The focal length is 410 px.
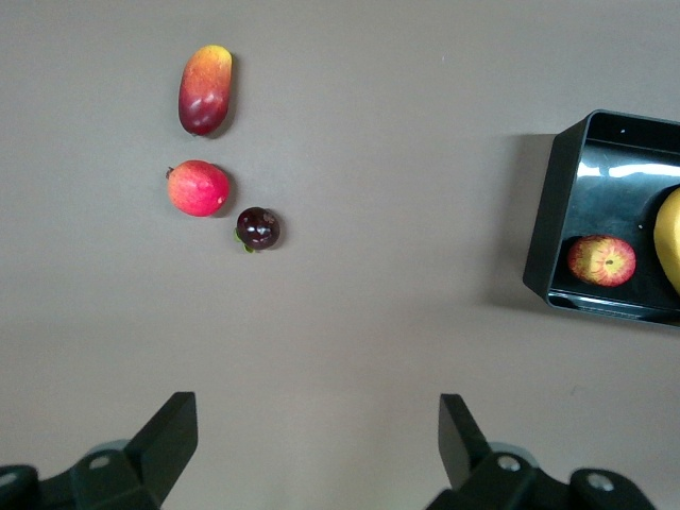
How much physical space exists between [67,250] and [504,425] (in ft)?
2.389

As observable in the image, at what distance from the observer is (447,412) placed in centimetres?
13.7

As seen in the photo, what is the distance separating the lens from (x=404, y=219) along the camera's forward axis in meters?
0.601

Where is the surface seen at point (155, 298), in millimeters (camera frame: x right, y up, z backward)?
(-290, -59, -634)

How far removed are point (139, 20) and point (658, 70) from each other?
0.728 m

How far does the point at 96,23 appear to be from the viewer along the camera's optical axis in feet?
1.921

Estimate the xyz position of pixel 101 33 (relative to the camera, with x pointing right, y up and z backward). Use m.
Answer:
(-0.348, 0.325, -0.587)

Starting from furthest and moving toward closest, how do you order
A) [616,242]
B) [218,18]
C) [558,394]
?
[558,394] → [218,18] → [616,242]

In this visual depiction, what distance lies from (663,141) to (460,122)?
0.864ft

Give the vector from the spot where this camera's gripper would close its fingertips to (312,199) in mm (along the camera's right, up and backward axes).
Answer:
(-34, 150, -439)

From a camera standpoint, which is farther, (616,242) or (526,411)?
(526,411)

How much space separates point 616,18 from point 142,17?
2.159ft

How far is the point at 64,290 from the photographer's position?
63.8 centimetres

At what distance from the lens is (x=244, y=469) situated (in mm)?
666

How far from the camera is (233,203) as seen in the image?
60.9cm

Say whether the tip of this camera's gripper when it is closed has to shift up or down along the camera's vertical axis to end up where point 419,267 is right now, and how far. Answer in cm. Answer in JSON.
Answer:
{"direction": "up", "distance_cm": 5.1}

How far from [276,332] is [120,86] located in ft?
1.403

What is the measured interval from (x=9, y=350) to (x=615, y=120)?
0.935m

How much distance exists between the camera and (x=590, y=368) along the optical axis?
619 millimetres

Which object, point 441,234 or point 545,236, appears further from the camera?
point 441,234

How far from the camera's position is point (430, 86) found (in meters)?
0.576

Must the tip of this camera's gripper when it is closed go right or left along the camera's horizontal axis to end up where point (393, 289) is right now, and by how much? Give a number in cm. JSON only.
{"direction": "right", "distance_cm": 8.5}

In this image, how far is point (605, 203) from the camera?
1.931 ft

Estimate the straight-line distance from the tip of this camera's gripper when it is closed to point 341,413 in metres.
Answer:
0.514

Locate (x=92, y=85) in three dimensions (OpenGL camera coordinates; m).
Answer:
(-0.366, 0.254, -0.596)

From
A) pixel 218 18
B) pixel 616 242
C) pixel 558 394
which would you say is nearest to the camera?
pixel 616 242
